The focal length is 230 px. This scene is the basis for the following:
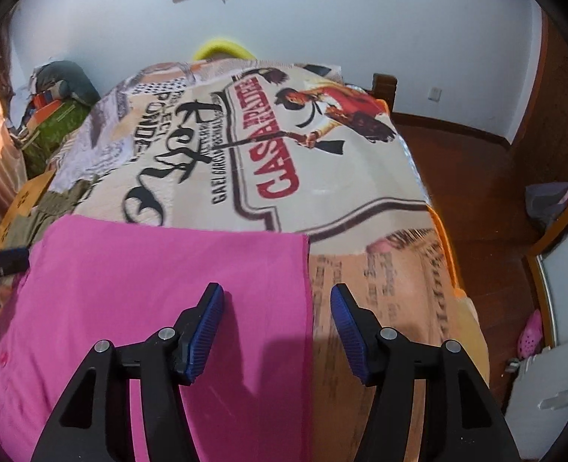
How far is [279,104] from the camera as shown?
0.25 m

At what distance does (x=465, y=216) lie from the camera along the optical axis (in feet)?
2.72

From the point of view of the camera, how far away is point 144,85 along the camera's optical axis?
1.175ft

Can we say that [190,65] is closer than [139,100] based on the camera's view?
No

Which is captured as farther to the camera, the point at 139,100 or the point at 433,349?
the point at 139,100

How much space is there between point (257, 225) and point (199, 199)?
6.1cm

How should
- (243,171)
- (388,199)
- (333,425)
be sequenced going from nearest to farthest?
(333,425), (388,199), (243,171)

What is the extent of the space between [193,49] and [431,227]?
134.0 centimetres

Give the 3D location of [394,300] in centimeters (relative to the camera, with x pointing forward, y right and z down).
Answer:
(12.0, 6.5, 4.1)

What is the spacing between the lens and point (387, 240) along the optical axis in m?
0.14

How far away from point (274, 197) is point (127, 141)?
330 mm

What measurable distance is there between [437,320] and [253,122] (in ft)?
0.85

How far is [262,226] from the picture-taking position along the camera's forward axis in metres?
0.17

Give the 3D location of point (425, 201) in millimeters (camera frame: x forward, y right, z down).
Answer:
(177, 126, -26)

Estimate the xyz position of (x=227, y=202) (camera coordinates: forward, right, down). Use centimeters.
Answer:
(18.8, -4.7, -2.4)

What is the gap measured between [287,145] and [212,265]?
0.14m

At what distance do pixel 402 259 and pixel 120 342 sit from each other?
0.18 meters

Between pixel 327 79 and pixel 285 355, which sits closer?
pixel 285 355

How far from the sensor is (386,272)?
13.1 centimetres

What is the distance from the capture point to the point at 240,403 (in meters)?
0.09

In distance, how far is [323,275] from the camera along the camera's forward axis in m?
0.14

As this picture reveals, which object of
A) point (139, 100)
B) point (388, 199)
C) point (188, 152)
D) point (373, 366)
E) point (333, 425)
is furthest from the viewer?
point (139, 100)

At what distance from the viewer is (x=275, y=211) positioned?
180 mm
